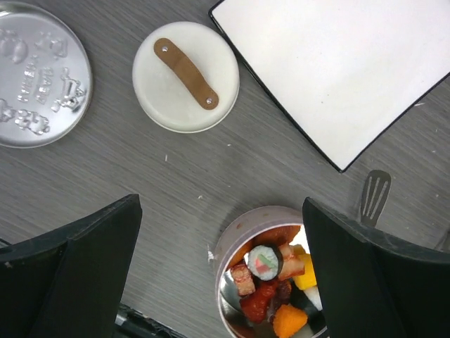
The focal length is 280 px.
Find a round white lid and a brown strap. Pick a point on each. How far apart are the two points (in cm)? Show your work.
Round white lid: at (164, 98), depth ≈ 26.9 cm
Brown strap: at (167, 52), depth ≈ 26.2 cm
Gap across the image ≈ 4.2 cm
Depth gap = 26.9 - 26.2 = 0.7 cm
Total distance = sqrt(gap across the image^2 + depth gap^2) = sqrt(4.2^2 + 0.7^2) = 4.3 cm
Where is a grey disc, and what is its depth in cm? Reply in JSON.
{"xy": [46, 75], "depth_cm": 27.8}
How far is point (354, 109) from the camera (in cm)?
29.6
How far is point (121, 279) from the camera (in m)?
0.123
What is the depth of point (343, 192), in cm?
32.1
